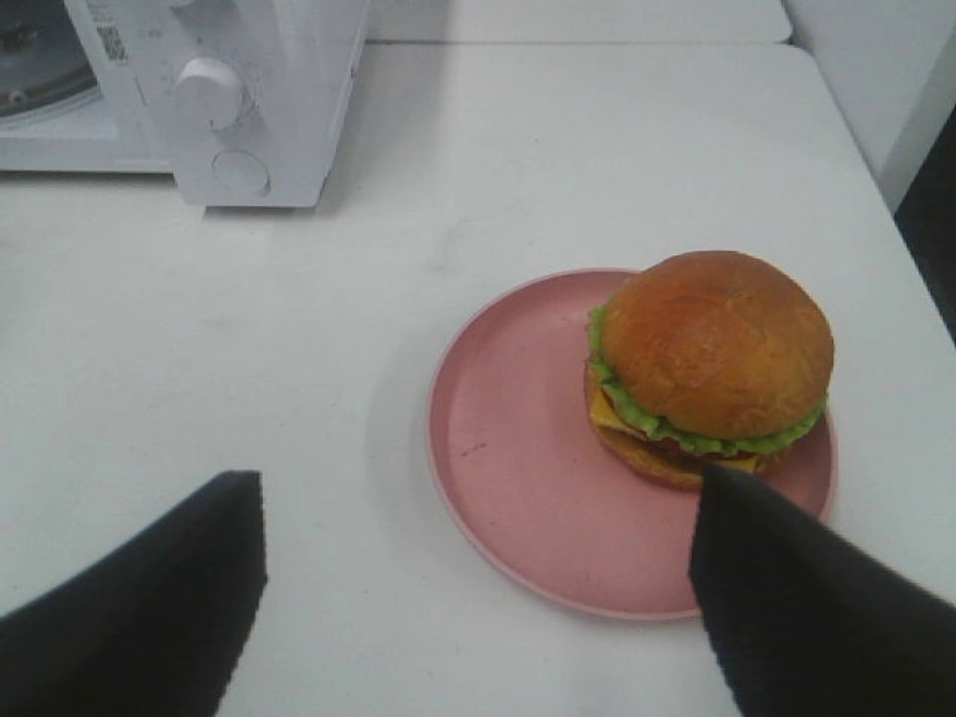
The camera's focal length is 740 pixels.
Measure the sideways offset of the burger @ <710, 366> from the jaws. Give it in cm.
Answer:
right 10.4 centimeters
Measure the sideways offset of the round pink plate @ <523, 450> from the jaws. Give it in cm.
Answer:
right 3.0 centimeters
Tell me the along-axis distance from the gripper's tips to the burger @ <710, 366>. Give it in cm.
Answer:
19.3 centimeters
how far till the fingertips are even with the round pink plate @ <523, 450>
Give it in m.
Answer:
0.251 meters
